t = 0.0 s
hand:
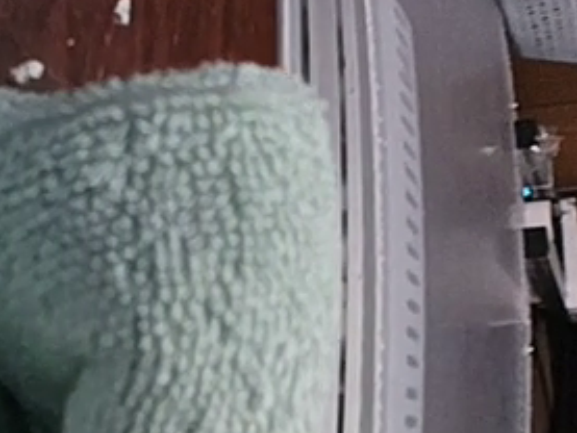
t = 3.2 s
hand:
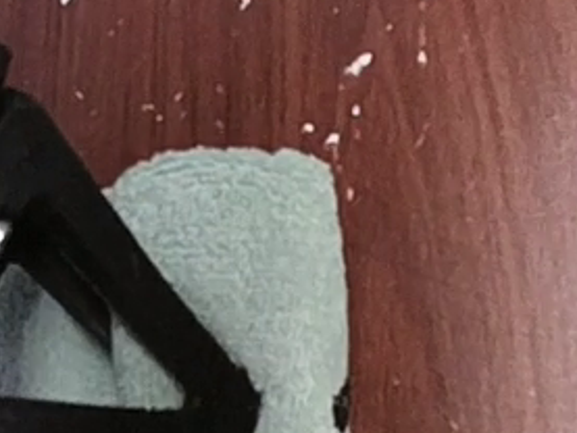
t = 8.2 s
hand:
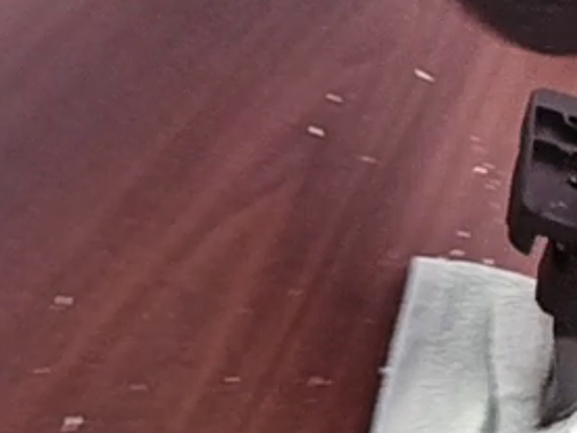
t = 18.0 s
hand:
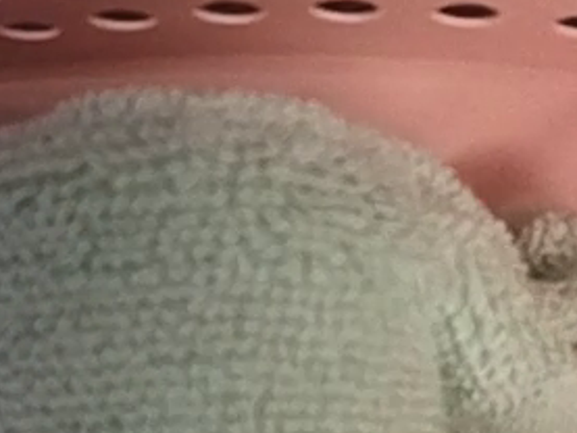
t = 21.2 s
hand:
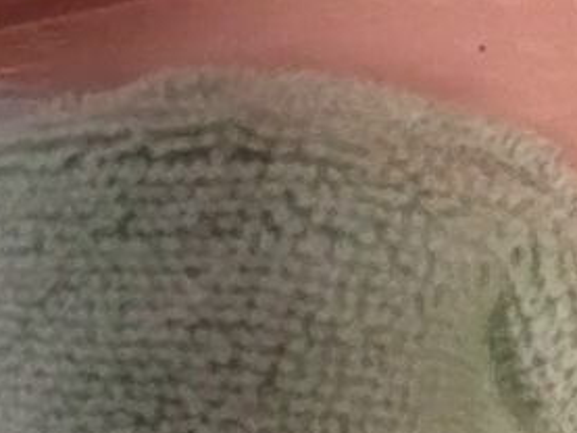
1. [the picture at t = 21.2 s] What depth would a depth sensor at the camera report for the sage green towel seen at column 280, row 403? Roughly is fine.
6 centimetres.
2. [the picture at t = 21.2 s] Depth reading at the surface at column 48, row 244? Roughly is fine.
6 centimetres.
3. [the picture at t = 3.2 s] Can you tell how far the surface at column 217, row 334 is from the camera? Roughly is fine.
15 centimetres.
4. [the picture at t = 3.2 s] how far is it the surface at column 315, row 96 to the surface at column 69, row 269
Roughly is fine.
8 centimetres.
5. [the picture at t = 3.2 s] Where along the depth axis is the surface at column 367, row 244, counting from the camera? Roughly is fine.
17 centimetres.
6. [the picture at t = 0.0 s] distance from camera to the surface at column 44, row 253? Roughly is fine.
6 centimetres.
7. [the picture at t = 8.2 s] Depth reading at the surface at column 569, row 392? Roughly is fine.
20 centimetres.
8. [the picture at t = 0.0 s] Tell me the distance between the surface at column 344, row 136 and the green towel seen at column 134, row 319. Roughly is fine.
18 centimetres.
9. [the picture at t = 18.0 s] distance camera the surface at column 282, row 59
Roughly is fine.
11 centimetres.
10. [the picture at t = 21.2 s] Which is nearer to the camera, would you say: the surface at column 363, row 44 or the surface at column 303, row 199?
The surface at column 303, row 199.
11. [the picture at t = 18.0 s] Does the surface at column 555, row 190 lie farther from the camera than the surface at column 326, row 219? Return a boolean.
True
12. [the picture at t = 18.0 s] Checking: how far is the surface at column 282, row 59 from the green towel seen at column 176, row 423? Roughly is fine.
7 centimetres.
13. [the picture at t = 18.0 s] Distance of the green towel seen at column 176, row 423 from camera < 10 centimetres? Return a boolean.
True
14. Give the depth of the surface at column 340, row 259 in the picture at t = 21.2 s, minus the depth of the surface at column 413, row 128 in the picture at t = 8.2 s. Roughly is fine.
-26 centimetres.
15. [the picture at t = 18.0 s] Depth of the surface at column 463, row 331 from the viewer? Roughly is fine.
7 centimetres.
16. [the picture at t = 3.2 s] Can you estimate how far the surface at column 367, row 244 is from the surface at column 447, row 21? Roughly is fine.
6 centimetres.
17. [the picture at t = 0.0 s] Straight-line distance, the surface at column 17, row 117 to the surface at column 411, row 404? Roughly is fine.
23 centimetres.
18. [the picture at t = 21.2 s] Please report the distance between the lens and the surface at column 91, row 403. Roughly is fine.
6 centimetres.
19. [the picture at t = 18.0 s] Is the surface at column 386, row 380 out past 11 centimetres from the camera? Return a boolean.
False
